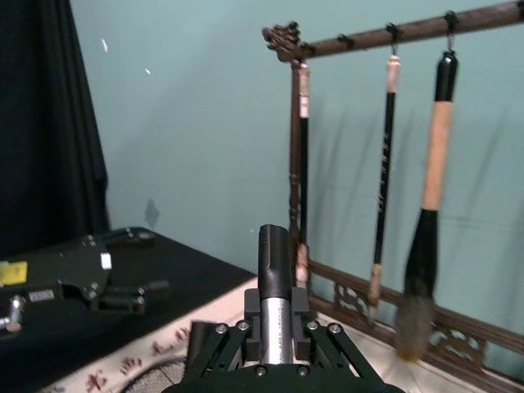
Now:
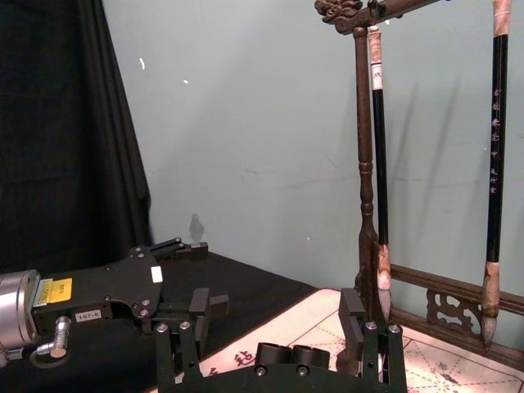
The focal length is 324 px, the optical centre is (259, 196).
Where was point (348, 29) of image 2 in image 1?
[287, 59]
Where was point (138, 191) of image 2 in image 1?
[95, 172]
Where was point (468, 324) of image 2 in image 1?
[360, 310]
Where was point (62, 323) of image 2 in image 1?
[17, 301]
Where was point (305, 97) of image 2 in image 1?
[257, 104]
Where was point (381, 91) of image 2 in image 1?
[306, 119]
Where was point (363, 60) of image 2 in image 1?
[296, 88]
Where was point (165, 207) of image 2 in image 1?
[122, 190]
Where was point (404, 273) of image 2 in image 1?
[317, 268]
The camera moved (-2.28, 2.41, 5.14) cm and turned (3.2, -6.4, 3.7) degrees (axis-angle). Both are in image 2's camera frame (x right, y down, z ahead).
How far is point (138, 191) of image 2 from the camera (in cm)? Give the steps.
Same point in image 1: (95, 172)
Lens distortion: small
With the camera's turn undone = (95, 172) rotated by (-3.2, 6.4, -3.7) degrees = (138, 200)
Disparity in y = 200 − 191 = 9 px, too small to triangulate
Depth by eye ≈ 88.3 cm
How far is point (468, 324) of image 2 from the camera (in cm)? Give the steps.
Same point in image 1: (360, 310)
Lens distortion: small
With the camera's turn undone = (360, 310) rotated by (-3.2, 6.4, -3.7) degrees = (412, 328)
Disparity in x = 412 − 468 = -56 px
Pixels from centre = 412 − 259 = 153 px
Depth = (focal length × move right − pixels from centre × move ahead) ÷ disparity = (324 × (-2.28) − 153 × 5.14) ÷ (-56) = (-738.72 − 786.42) ÷ (-56) = -1525.14 ÷ (-56) = 27.2 cm
